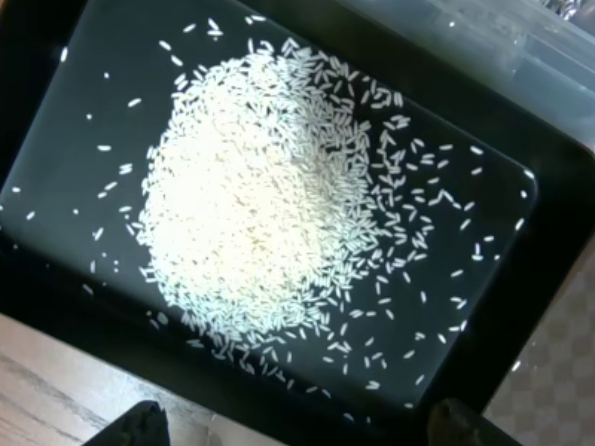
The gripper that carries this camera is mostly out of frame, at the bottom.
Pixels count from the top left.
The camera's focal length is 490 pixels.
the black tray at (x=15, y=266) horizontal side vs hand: Left
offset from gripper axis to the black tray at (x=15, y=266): Left by 14 cm, then down by 4 cm
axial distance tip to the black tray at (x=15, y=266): 15 cm
